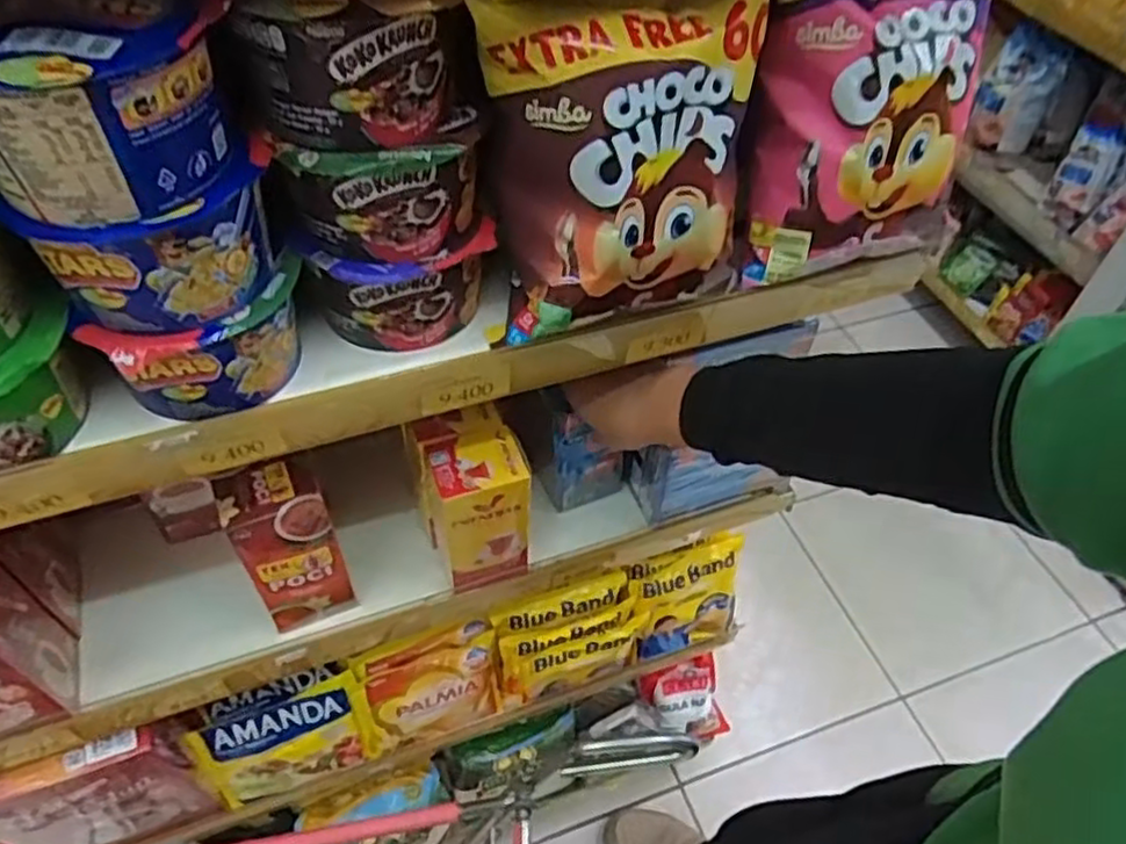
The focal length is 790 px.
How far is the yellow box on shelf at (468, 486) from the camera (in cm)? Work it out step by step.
Endpoints: (454, 412), (500, 581)
True span ≈ 12.9 cm
Span in the image = √((500 − 454)² + (581 − 412)²) = 175 px
Distance from the camera = focal length × true span / span in the image = 790 × 12.9 / 175 = 58.2 cm
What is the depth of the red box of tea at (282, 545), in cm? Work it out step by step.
Endpoints: (250, 467), (315, 620)
True span ≈ 11.7 cm
Span in the image = √((315 − 250)² + (620 − 467)²) = 166 px
Distance from the camera = focal length × true span / span in the image = 790 × 11.7 / 166 = 55.7 cm
